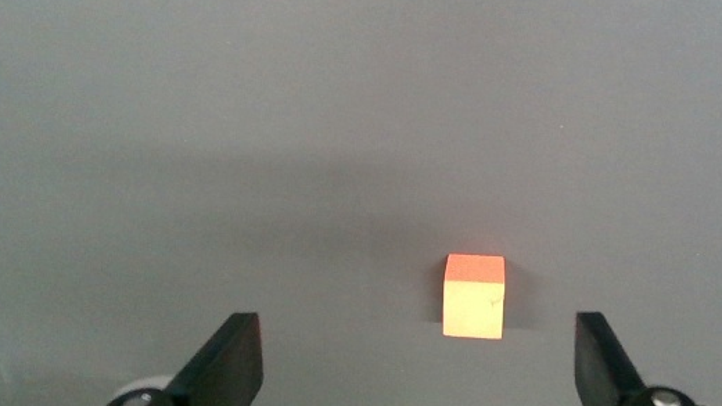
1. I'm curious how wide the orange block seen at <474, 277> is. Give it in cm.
About 6.1 centimeters.
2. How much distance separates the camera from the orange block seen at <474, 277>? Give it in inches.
About 21.4 inches.
